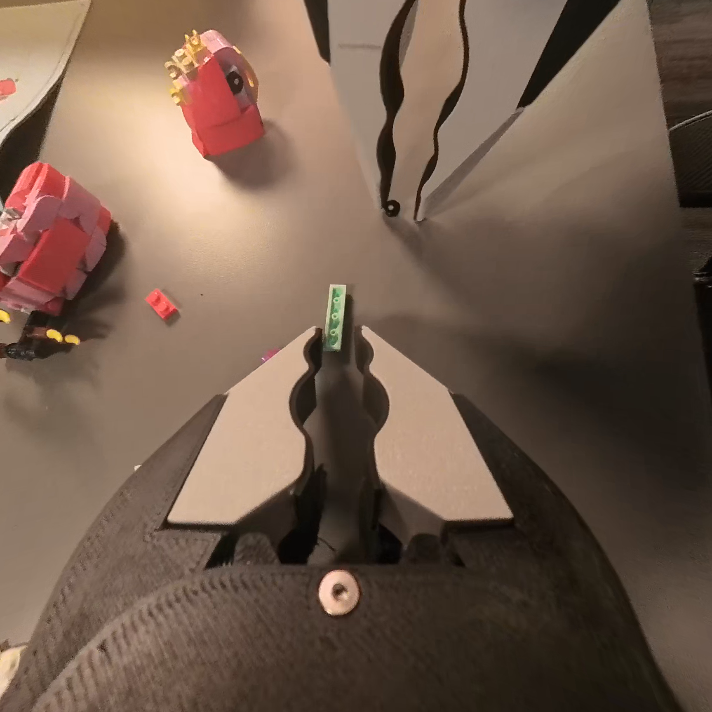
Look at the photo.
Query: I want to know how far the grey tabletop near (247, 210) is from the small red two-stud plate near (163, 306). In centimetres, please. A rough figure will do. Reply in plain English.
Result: The actual distance between the grey tabletop near (247, 210) and the small red two-stud plate near (163, 306) is close to 7 cm.
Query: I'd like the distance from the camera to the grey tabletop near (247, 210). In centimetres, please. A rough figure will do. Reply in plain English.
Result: Seen from the camera, the grey tabletop near (247, 210) lies at a depth of 18 cm.
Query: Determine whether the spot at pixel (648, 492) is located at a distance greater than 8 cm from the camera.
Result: Yes
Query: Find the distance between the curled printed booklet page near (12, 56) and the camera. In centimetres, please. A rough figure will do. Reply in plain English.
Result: Relative to the camera, the curled printed booklet page near (12, 56) sits at a depth of 24 cm.
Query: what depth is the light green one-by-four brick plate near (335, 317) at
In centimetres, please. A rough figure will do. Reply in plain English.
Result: The distance from the camera to the light green one-by-four brick plate near (335, 317) is 15 cm.
